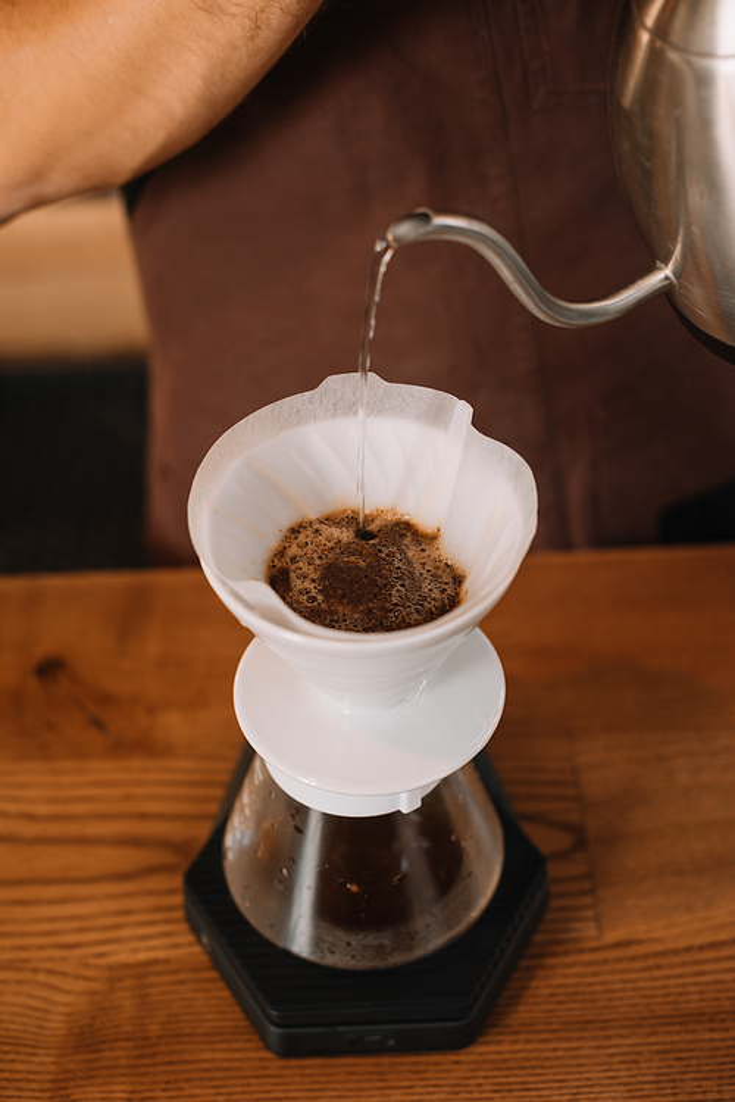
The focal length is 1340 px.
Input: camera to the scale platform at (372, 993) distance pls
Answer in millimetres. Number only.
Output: 529
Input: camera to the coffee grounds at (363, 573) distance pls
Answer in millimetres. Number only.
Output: 468
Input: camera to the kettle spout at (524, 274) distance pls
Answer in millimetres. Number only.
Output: 438
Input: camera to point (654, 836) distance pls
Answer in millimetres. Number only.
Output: 618
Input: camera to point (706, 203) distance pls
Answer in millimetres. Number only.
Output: 436
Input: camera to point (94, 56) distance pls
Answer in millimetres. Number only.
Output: 611
